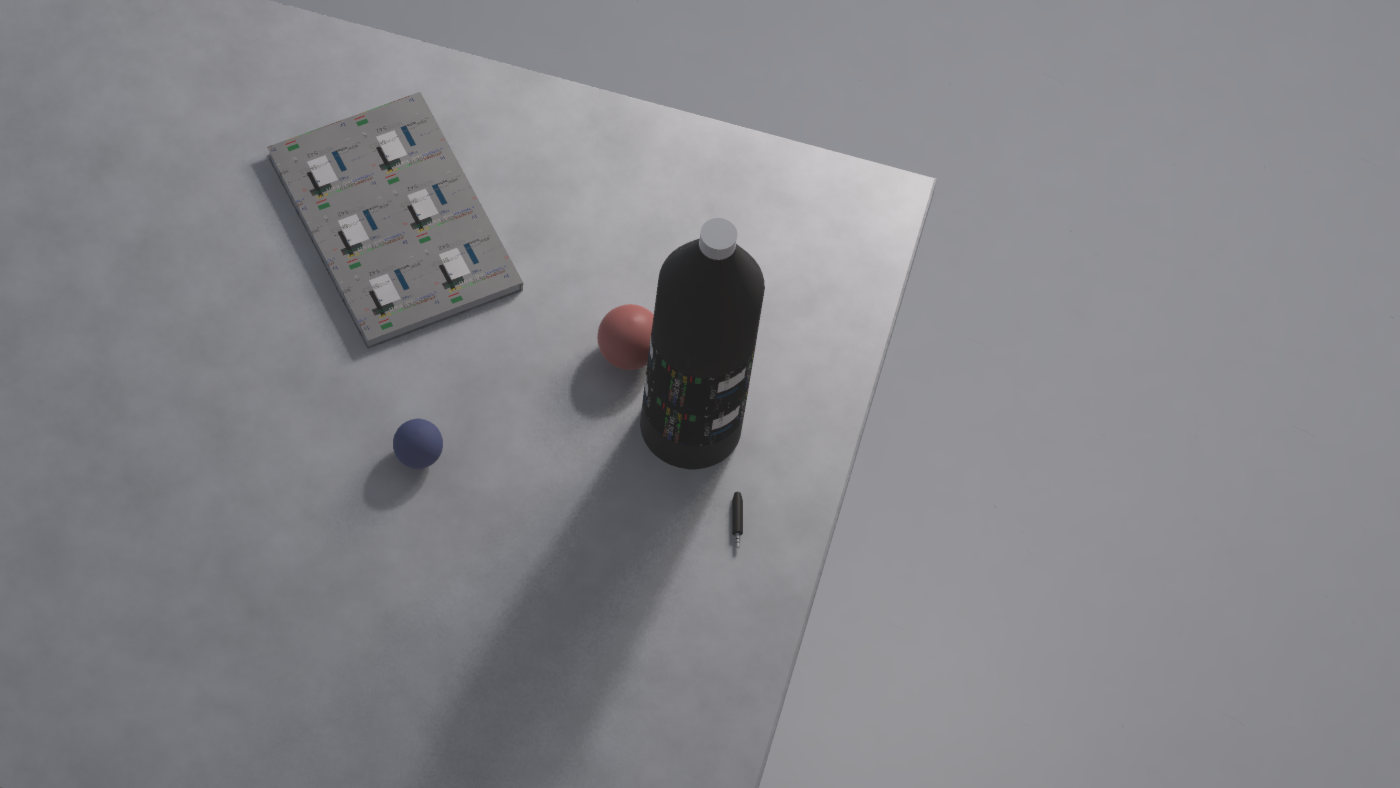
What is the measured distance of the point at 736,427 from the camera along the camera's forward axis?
4.270m

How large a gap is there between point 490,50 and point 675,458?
1181 mm

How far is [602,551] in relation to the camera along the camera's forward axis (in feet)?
13.940

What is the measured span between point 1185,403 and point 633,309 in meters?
1.066

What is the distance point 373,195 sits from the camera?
14.414ft

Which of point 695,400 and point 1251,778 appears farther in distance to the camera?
point 1251,778

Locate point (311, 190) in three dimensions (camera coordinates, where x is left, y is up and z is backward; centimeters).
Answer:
(34.0, 17.8, -439.1)

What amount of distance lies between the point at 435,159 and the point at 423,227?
0.072 m

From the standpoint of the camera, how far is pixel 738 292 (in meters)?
4.085

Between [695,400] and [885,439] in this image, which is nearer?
[695,400]

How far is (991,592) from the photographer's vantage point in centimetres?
508.1

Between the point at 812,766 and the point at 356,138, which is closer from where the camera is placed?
the point at 356,138

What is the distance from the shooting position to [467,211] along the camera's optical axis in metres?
4.392

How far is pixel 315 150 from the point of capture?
4412 mm

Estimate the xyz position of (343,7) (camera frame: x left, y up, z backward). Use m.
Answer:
(0.383, 0.415, -5.381)

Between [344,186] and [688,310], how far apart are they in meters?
0.445

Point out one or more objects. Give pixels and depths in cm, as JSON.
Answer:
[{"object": "book", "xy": [394, 220], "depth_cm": 438.2}, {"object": "bottle", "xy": [701, 349], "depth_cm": 412.3}]

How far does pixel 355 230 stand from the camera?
14.350ft
